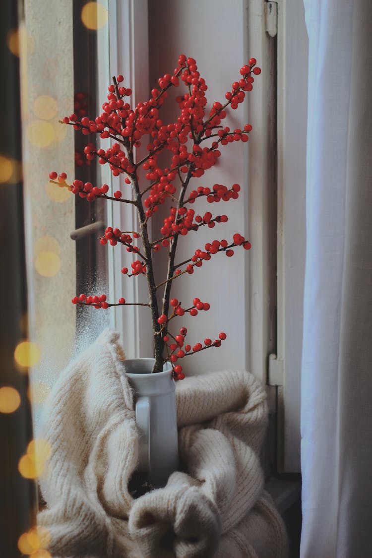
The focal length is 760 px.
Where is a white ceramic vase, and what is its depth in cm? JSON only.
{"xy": [155, 418], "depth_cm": 118.4}
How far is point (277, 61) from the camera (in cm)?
140.9
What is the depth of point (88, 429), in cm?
118.2
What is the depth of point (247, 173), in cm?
142.4
